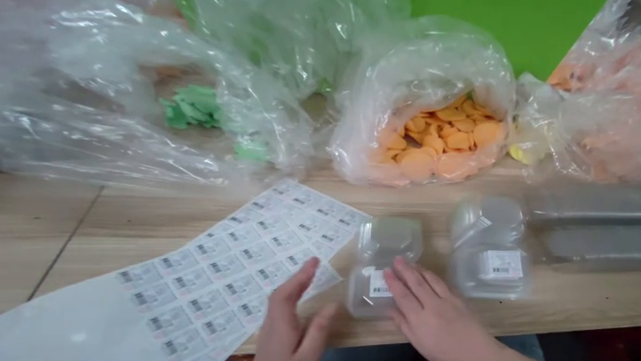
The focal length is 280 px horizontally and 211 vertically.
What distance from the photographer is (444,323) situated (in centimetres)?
22.2

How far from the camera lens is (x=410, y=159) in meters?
0.473

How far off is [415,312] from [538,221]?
243mm

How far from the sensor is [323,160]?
499 millimetres

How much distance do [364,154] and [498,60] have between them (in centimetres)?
23.5

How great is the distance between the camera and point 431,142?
0.480 metres

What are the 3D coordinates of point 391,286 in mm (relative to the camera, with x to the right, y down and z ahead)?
(70, 149, 276)

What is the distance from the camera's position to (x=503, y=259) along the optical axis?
24.6cm

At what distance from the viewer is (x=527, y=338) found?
319mm

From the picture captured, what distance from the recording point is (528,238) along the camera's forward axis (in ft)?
1.010

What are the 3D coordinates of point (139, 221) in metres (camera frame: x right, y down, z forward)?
(-0.224, 0.078, 0.472)

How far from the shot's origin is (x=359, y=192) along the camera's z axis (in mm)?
457

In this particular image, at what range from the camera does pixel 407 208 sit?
418 millimetres

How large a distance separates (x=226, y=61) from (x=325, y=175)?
0.226 metres

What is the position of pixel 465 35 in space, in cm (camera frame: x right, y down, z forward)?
(16.9, -22.9, 33.4)
